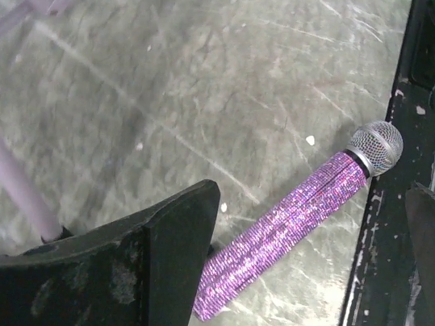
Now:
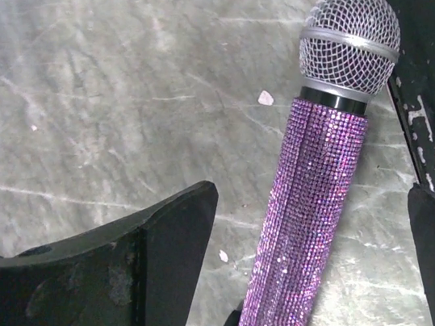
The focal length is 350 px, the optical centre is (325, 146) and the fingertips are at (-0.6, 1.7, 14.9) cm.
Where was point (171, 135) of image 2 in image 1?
[242, 119]
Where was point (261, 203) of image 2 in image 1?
[270, 191]
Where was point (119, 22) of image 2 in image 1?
[256, 43]
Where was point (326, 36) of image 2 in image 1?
[377, 137]
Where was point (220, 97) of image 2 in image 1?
[287, 121]
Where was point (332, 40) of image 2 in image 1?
[379, 141]
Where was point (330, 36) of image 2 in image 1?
[379, 138]
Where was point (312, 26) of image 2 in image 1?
[372, 128]
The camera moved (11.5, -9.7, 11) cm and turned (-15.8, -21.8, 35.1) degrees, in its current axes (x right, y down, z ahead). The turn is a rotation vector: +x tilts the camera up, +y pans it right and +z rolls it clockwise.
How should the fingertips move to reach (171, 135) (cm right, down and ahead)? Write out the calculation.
Same point in image 1: (242, 119)
Lens distortion: small
Corrected for the turn = (242, 119) rotated by (15.8, 21.8, -35.1) degrees = (339, 39)
Disparity in x = 339 - 171 = 168 px
Pixels from centre = 339 - 325 = 14 px
Depth = (focal length × move right - pixels from centre × move ahead) / disparity = (350 × 11.5 - 14 × 11) / 168 = (4025 - 154) / 168 = 3871 / 168 = 23.0 cm
Right of the camera = (x - centre x) × depth / focal length = (171 - 325) × 23.0 / 350 = -10.1 cm
Down from the camera = (y - centre y) × depth / focal length = (135 - 146) × 23.0 / 350 = -0.7 cm
Offset = (right, down, depth) - fingertips = (-10.1, -0.7, 23.0) - (-0.6, 1.7, 14.9) = (-9.5, -2.4, 8.1) cm
Between the fingers? no
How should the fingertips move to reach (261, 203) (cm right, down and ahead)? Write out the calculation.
Same point in image 1: (270, 191)
Lens distortion: small
Corrected for the turn = (270, 191) rotated by (15.8, 21.8, -35.1) degrees = (405, 82)
Disparity in x = 405 - 261 = 144 px
Pixels from centre = 405 - 325 = 80 px
Depth = (focal length × move right - pixels from centre × move ahead) / disparity = (350 × 11.5 - 80 × 11) / 144 = (4025 - 880) / 144 = 3145 / 144 = 21.8 cm
Right of the camera = (x - centre x) × depth / focal length = (261 - 325) × 21.8 / 350 = -4.0 cm
Down from the camera = (y - centre y) × depth / focal length = (203 - 146) × 21.8 / 350 = 3.6 cm
Offset = (right, down, depth) - fingertips = (-4.0, 3.6, 21.8) - (-0.6, 1.7, 14.9) = (-3.4, 1.9, 6.9) cm
Between the fingers? no
